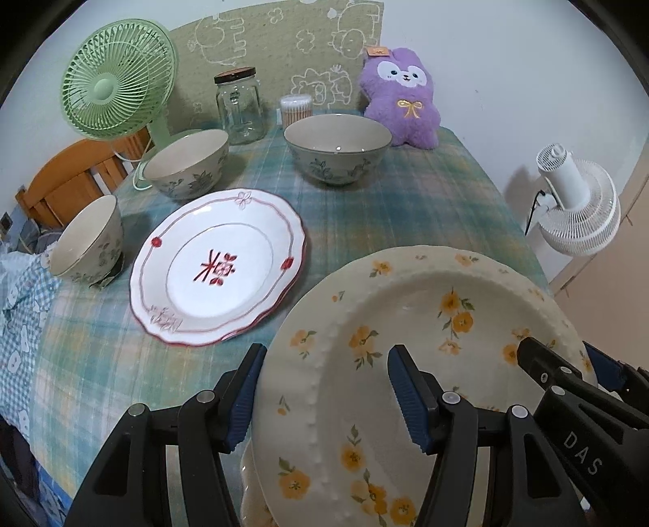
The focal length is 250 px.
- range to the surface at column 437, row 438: 6.0 centimetres.
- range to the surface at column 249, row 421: 8.4 centimetres.
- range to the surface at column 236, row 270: 21.9 centimetres.
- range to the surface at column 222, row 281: 21.4 centimetres.
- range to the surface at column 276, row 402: 9.0 centimetres.
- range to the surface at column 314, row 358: 10.4 centimetres.
